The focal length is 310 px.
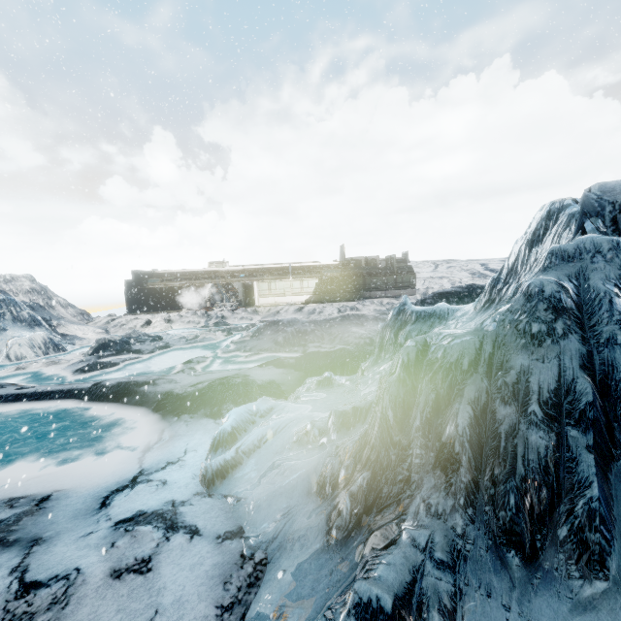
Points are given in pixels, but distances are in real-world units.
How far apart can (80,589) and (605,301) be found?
6.99 m

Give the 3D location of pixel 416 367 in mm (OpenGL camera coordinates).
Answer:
(1311, -701, -3832)

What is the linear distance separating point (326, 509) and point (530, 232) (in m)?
5.74

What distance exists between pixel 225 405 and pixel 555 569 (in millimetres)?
8675

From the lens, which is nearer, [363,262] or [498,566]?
[498,566]

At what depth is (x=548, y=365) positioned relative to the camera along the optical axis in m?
2.98

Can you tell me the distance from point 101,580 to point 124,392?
868 cm

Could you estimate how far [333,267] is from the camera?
122 ft

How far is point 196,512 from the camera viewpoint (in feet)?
17.3

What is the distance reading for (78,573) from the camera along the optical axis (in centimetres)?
417

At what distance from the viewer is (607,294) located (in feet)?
10.2

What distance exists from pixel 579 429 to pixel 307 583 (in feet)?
10.7

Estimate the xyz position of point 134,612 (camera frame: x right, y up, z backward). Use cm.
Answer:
(-210, -360, -370)

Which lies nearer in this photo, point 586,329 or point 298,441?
point 586,329

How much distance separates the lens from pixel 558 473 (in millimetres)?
2492

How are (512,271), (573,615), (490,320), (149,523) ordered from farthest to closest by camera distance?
(512,271), (149,523), (490,320), (573,615)

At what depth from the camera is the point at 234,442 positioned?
285 inches

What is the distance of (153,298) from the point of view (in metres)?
34.0

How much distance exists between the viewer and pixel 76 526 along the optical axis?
205 inches

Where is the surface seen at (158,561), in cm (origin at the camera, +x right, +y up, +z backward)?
(-211, -349, -432)

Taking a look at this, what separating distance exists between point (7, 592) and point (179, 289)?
32.4 m

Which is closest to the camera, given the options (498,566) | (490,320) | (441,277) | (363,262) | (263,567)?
(498,566)

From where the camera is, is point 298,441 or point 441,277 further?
point 441,277
